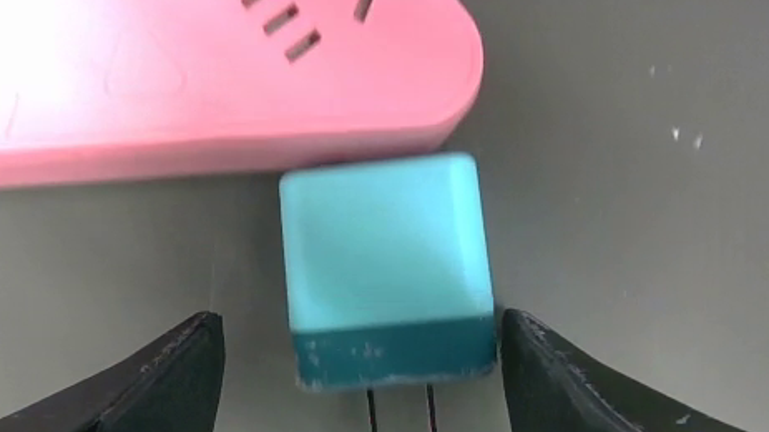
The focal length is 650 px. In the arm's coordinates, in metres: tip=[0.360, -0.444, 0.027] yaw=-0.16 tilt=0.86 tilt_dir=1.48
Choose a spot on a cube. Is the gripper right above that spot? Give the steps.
Cube: at (386, 243)
Going straight down, the gripper lands at: (359, 328)
Offset right in the image ≈ 0.007 m
Offset up in the image ≈ 0.020 m
Image right, in the arm's axes = (cos(yaw), sin(yaw)) = (cos(-0.16), sin(-0.16)) = (0.987, -0.159)
Image up, in the arm's axes = (-sin(yaw), cos(yaw)) = (0.159, 0.987)
Move = offset right · image right + offset up · image up = 0.007 · (0.987, -0.159) + 0.020 · (0.159, 0.987) = (0.010, 0.019) m
New position = tip + move = (0.360, -0.444) + (0.010, 0.019) = (0.370, -0.425) m
Distance to move = √(0.010² + 0.019²) = 0.021 m
Lined up (within 0.02 m)? 0.021 ≥ 0.02, so no
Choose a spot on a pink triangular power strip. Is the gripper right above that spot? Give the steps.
Pink triangular power strip: at (42, 12)
Going straight down, the gripper lands at: (359, 328)
Offset right in the image ≈ -0.051 m
Offset up in the image ≈ 0.061 m
Image right, in the arm's axes = (cos(yaw), sin(yaw)) = (cos(-0.16), sin(-0.16)) = (0.987, -0.159)
Image up, in the arm's axes = (-sin(yaw), cos(yaw)) = (0.159, 0.987)
Move = offset right · image right + offset up · image up = -0.051 · (0.987, -0.159) + 0.061 · (0.159, 0.987) = (-0.041, 0.068) m
New position = tip + move = (0.360, -0.444) + (-0.041, 0.068) = (0.319, -0.376) m
Distance to move = √((-0.041)² + 0.068²) = 0.079 m
Lined up (within 0.02 m)? 0.079 ≥ 0.02, so no
